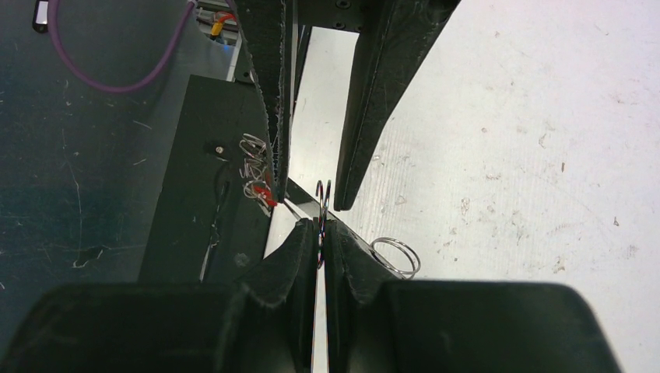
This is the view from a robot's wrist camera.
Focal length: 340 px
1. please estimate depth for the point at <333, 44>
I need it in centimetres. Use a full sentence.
The point at <333, 44> is at a depth of 43.3 centimetres.
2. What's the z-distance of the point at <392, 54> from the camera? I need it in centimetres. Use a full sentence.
The point at <392, 54> appears at a camera distance of 10.1 centimetres.
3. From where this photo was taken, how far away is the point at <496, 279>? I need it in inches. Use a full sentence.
In camera coordinates, the point at <496, 279> has a depth of 16.0 inches.
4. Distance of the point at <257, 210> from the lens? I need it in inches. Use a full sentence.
The distance between the lens and the point at <257, 210> is 15.6 inches.
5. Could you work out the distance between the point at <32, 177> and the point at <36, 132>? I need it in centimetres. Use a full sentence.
As the crow flies, the point at <32, 177> to the point at <36, 132> is 5.5 centimetres.
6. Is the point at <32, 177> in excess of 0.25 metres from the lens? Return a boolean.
true
